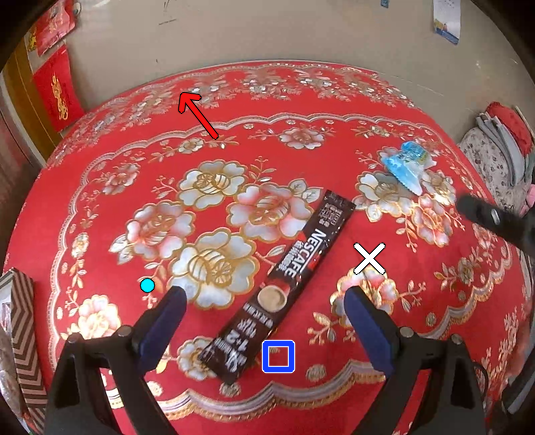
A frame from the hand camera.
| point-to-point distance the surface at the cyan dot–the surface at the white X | 160 mm. |
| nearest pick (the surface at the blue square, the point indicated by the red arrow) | The surface at the blue square. |
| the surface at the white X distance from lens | 134 mm. |
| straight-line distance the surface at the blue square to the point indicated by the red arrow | 378 mm. |
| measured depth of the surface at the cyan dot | 124 mm. |
